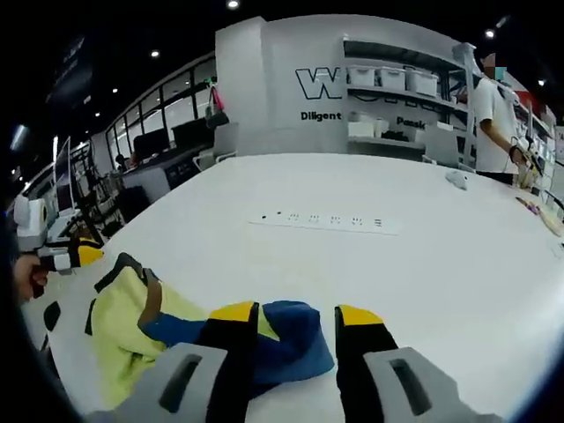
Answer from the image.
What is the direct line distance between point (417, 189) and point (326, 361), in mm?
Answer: Roughly 513 millimeters in a straight line.
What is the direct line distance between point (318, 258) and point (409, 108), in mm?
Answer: Roughly 2637 millimeters in a straight line.
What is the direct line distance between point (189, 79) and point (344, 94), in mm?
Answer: Roughly 3090 millimeters in a straight line.
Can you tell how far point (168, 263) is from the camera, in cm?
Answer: 27.5 centimeters, roughly.
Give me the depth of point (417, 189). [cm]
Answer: The depth is 44.9 centimeters.
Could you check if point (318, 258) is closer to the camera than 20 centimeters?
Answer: Nope
